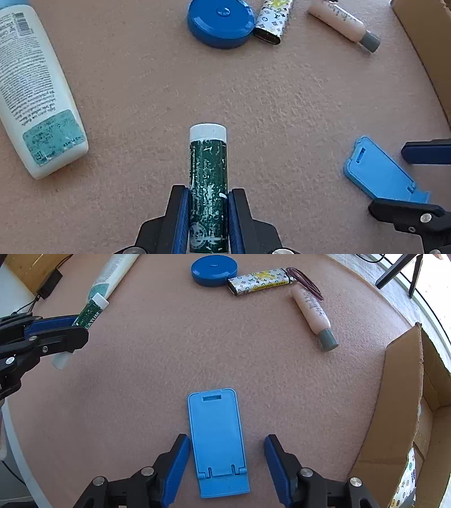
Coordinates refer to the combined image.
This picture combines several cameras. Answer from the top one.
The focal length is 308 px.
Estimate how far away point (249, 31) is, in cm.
21.5
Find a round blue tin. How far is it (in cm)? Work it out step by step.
Position in the image: (220, 19)
Edges: (187, 9), (252, 30)
Size in the image = √((252 - 187)² + (30 - 9)²) = 68 px
Physical size ≈ 4.9 cm
Depth = focal length · physical size / size in the image = 308 · 4.9 / 68 = 22.2 cm
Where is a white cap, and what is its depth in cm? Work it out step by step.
Position in the image: (208, 133)
Edges: (189, 133), (226, 132)
Size in the image = √((226 - 189)² + (133 - 132)²) = 37 px
Physical size ≈ 1.5 cm
Depth = focal length · physical size / size in the image = 308 · 1.5 / 37 = 12.5 cm
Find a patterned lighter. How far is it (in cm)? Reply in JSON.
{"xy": [273, 10], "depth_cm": 23.2}
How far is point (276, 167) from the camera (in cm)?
18.4
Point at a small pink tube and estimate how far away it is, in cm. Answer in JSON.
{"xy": [344, 21], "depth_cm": 23.9}
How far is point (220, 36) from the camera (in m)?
0.21
